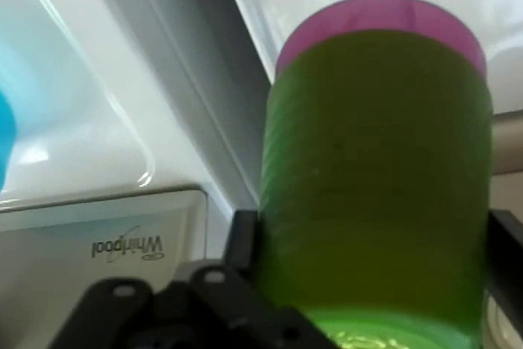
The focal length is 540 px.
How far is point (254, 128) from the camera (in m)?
0.482
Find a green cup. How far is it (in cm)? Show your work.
Position in the image: (377, 134)
Edge pixels: (263, 170), (489, 182)
Size in pixels = √((489 - 263)² + (182 - 170)²) = 226 px
Physical size ≈ 6.6 cm
Depth = focal length · physical size / size in pixels = 540 · 6.6 / 226 = 15.8 cm
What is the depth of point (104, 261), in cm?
41.5
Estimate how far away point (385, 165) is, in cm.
14.4
